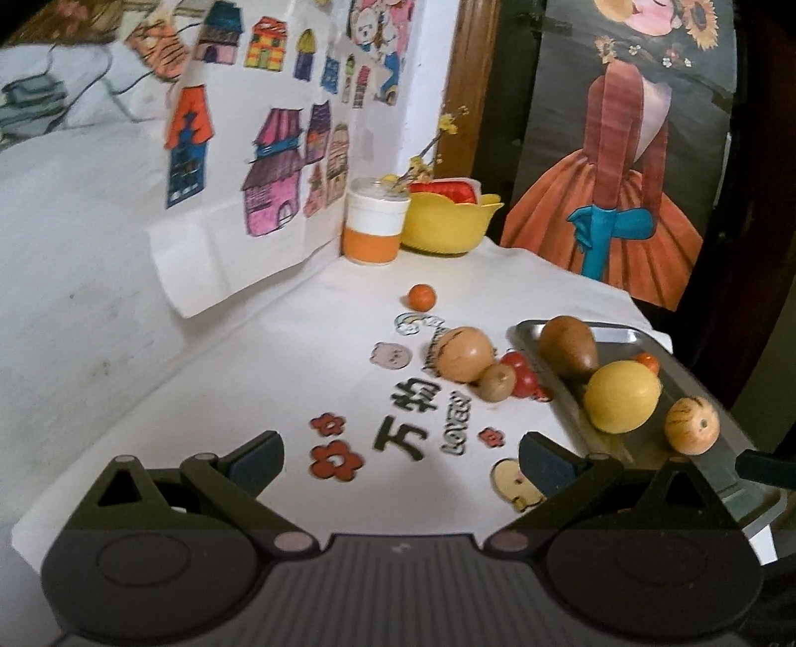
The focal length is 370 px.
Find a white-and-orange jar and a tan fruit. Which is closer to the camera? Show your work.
White-and-orange jar: at (376, 224), depth: about 45.7 cm
Tan fruit: at (465, 353), depth: about 27.9 cm
Depths: 27.9 < 45.7
Closer: tan fruit
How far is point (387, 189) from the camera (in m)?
0.47
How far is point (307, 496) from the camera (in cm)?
17.8
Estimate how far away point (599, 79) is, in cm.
64.2
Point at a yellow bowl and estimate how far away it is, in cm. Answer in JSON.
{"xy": [448, 221], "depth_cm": 51.2}
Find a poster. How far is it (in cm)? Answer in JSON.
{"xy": [622, 174], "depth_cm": 75.4}
